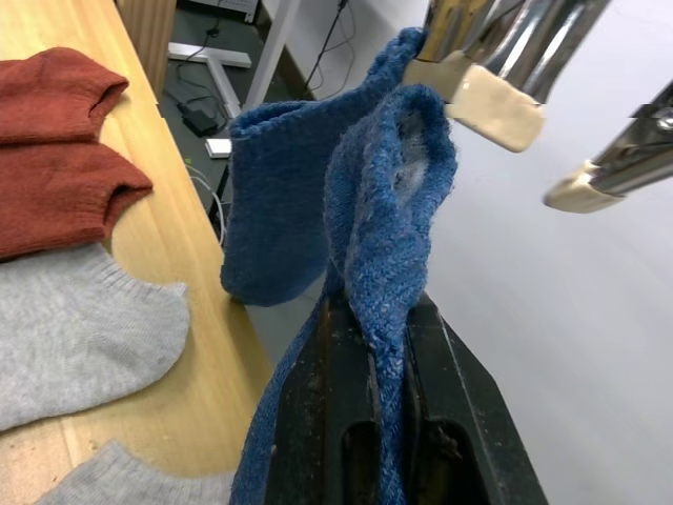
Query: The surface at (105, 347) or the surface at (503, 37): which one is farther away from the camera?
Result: The surface at (105, 347).
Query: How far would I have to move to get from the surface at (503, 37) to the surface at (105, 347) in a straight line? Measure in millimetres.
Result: 208 mm.
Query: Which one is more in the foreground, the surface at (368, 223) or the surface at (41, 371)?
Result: The surface at (368, 223).
